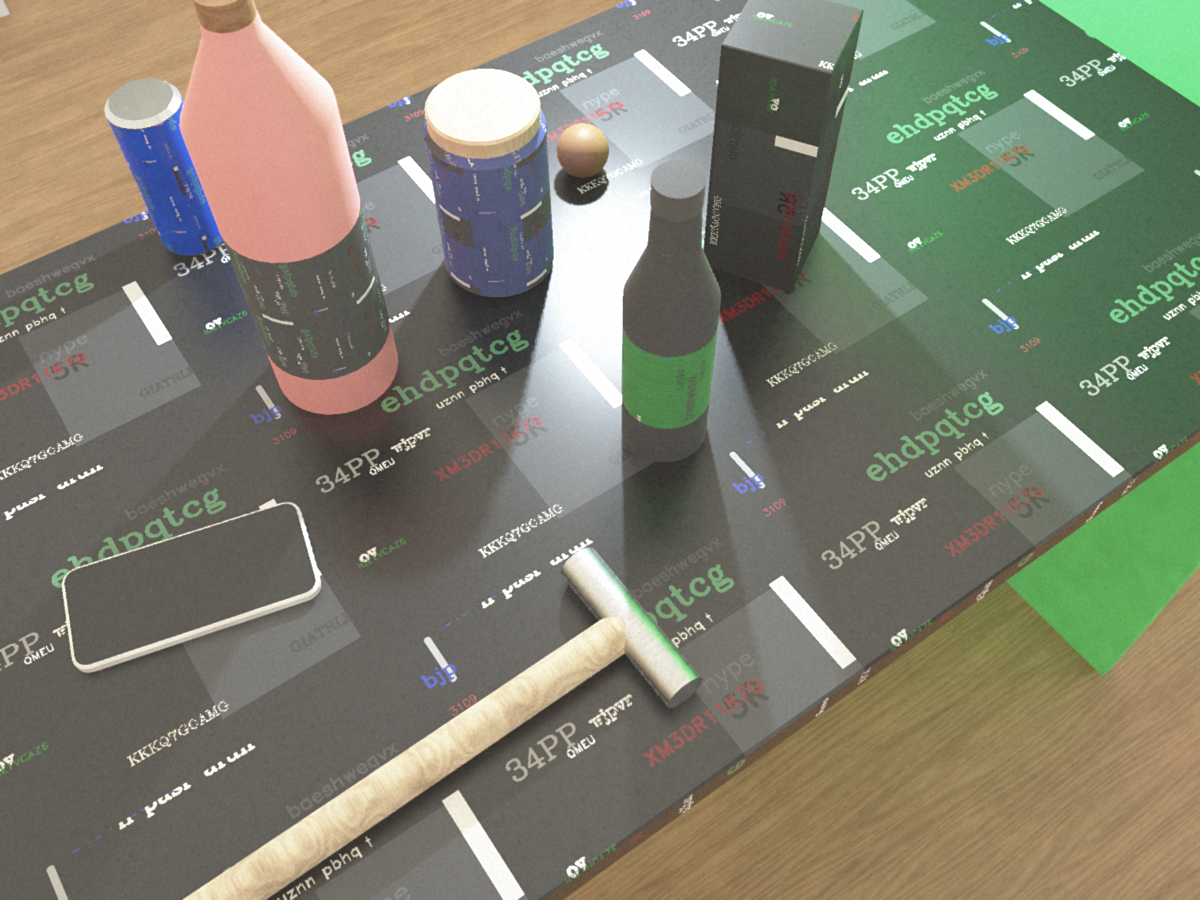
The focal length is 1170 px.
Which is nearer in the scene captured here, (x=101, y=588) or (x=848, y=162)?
(x=101, y=588)

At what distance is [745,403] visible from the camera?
83.4 cm

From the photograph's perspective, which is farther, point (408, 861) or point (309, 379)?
point (309, 379)

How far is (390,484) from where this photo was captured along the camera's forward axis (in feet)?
2.619

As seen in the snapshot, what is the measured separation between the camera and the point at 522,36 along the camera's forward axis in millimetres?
2309

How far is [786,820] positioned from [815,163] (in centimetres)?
91.9

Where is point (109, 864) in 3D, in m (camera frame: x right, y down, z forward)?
(-0.276, 0.233, 0.657)

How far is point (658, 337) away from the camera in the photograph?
69.8cm

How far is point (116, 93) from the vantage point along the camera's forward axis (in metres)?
0.827

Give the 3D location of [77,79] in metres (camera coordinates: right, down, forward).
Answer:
(-1.006, -0.714, 2.249)

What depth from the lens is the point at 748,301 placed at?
888 mm

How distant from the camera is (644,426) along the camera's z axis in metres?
0.778

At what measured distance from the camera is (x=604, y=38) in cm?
107.0

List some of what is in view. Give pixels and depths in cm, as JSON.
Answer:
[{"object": "hammer", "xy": [473, 731], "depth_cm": 67.3}, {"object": "can", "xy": [163, 164], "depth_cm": 84.1}]

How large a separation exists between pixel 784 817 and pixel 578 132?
899mm

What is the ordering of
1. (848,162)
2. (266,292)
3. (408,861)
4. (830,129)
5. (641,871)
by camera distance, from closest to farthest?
1. (408,861)
2. (266,292)
3. (830,129)
4. (848,162)
5. (641,871)

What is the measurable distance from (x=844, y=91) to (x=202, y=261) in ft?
1.653

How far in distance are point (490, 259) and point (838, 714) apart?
903 millimetres
